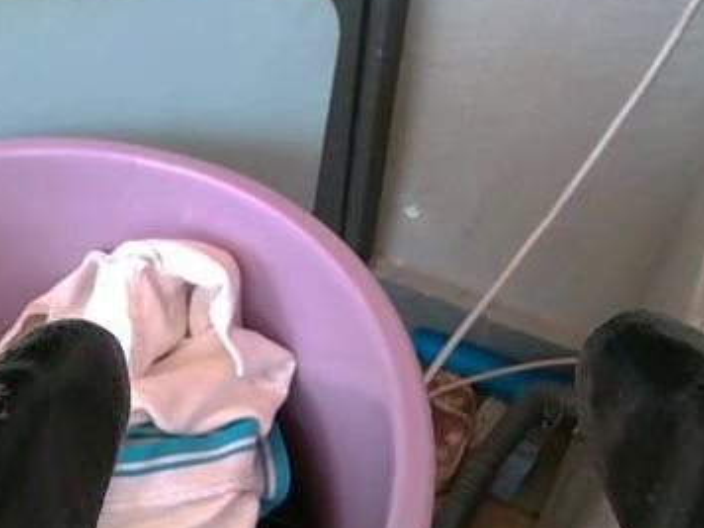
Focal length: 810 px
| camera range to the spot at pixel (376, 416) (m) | 0.32 |
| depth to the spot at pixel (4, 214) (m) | 0.40 |
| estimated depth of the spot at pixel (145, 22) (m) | 0.41 |
